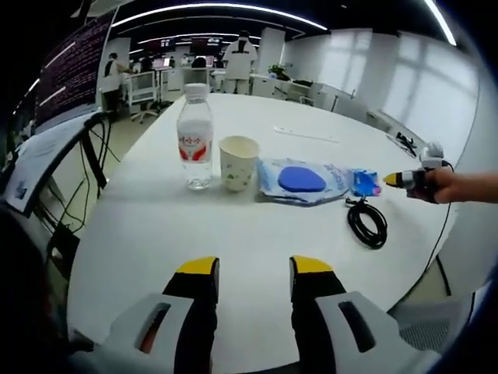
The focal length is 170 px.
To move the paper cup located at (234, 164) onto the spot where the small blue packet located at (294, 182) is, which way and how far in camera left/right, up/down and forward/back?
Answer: Right: 11.2 centimeters, down: 2.7 centimeters, forward: 7.9 centimeters
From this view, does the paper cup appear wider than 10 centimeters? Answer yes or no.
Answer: No
